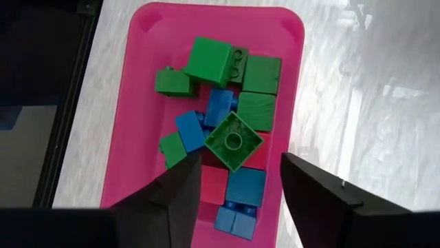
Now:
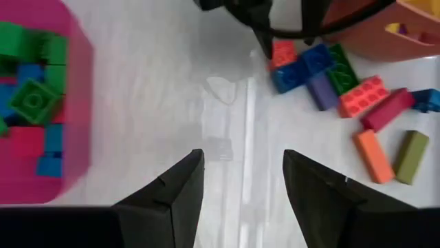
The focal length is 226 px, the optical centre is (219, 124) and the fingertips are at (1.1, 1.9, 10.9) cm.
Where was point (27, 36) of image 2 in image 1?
[230, 57]
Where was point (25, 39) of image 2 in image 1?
[228, 60]
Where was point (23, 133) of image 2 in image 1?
[208, 173]
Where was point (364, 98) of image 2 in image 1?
out of view
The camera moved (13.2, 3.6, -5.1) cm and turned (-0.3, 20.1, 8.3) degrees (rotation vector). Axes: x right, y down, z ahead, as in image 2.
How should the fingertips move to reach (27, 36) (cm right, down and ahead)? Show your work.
Match in image 1: (230, 57)
Lens distortion: small
With the camera's turn undone = (230, 57) rotated by (0.3, -20.1, -8.3) degrees = (138, 57)
Parallax in x = 138 − 27 = 111 px
Pixels from centre = 138 − 219 = -81 px
Depth = (focal length × move right − pixels from centre × move ahead) / parallax = (226 × 13.2 − (-81) × (-5.1)) / 111 = (2983.2 − 413.1) / 111 = 2570.1 / 111 = 23.2 cm
Right of the camera ≈ -20.0 cm
Down from the camera ≈ -9.1 cm
From the fingertips = (right, down, depth) − fingertips = (-20.0, -9.1, 23.2) − (1.1, 1.9, 10.9) = (-21.1, -11.0, 12.3) cm
If I closed now, would that point be between the fingertips? no
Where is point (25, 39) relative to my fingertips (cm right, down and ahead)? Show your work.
Match in image 1: (228, 60)
Lens distortion: small
With the camera's turn undone = (228, 60) rotated by (0.3, -20.1, -8.3) degrees = (136, 60)
Parallax in x = 136 − 25 = 111 px
Pixels from centre = 136 − 219 = -83 px
Depth = (focal length × move right − pixels from centre × move ahead) / parallax = (226 × 13.2 − (-83) × (-5.1)) / 111 = (2983.2 − 423.3) / 111 = 2559.9 / 111 = 23.1 cm
Right of the camera ≈ -20.2 cm
Down from the camera ≈ -8.8 cm
From the fingertips = (right, down, depth) − fingertips = (-20.2, -8.8, 23.1) − (1.1, 1.9, 10.9) = (-21.3, -10.7, 12.2) cm
If I closed now, would that point be between the fingertips? no
